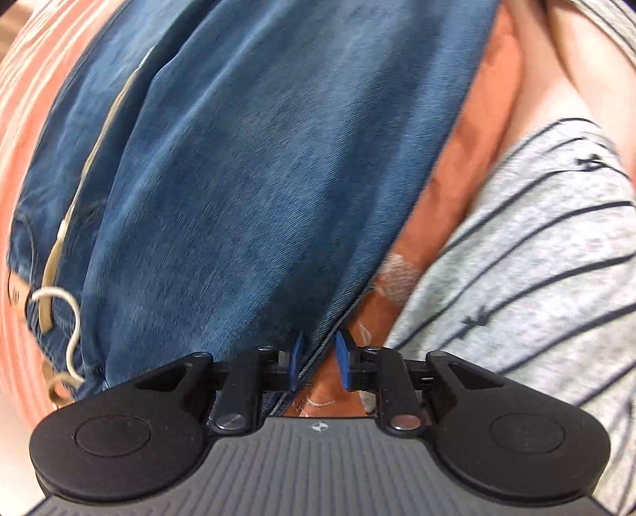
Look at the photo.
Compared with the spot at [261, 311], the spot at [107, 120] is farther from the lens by 38 millimeters.
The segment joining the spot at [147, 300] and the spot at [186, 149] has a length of 89 millimeters.
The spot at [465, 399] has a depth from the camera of 64 millimeters.
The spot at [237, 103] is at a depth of 147 millimeters.
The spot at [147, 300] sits 153 millimeters from the camera.
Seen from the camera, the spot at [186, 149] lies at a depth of 147 millimeters.
